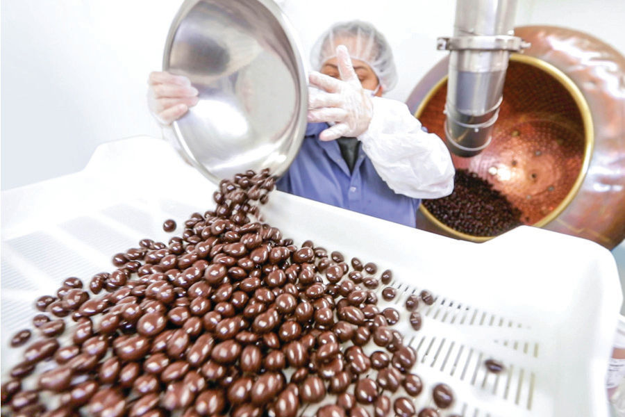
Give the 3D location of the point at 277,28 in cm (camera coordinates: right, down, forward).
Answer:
(-9, -46, 81)

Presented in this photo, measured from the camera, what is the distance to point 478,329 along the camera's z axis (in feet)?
1.81

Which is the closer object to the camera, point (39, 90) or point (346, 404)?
point (346, 404)

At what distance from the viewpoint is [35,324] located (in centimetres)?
56

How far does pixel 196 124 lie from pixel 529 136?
4.93 feet

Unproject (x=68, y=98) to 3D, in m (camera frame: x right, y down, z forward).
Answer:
(-1.17, -0.53, 1.52)

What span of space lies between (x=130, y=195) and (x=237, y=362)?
79 cm

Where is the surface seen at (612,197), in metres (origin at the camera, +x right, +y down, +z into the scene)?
(1.01, -0.04, 1.07)

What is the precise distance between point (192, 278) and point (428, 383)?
45 centimetres

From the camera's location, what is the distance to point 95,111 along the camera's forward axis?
164 centimetres

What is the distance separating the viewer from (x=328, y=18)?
186 centimetres

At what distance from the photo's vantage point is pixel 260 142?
1.01 m

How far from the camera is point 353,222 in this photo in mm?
751

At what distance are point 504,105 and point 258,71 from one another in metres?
1.28

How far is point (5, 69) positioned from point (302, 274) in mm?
1480

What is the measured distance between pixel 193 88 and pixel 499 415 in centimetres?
109

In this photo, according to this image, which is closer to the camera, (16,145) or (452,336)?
(452,336)

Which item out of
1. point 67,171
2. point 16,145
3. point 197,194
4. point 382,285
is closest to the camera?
point 382,285

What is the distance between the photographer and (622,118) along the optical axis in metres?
1.04

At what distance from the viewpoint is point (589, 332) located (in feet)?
1.39

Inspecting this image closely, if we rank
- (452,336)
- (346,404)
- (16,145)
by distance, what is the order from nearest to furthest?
(346,404)
(452,336)
(16,145)

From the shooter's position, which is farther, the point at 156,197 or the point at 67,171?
the point at 67,171

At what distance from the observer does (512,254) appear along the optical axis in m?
0.60
